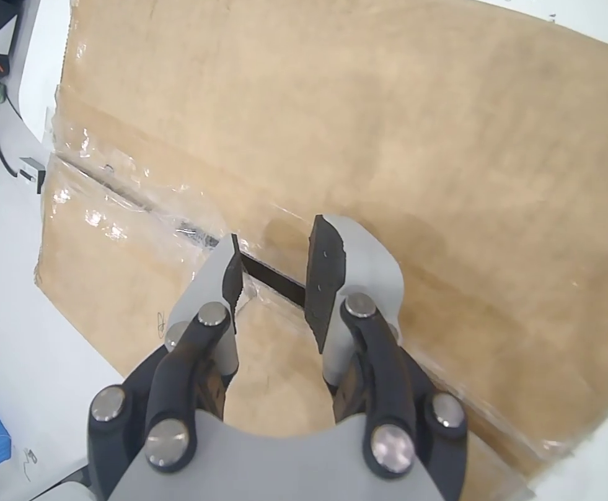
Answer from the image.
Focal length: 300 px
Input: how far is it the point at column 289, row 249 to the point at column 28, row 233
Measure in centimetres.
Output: 214
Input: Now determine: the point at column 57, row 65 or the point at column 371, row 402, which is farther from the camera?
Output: point at column 57, row 65
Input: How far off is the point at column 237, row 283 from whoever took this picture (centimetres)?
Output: 11
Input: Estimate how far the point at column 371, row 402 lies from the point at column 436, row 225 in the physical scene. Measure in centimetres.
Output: 7
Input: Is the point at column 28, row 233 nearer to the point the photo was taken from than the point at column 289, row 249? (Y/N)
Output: N.
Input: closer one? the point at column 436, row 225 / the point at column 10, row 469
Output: point at column 436, row 225
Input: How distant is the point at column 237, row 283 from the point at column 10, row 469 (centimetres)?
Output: 380
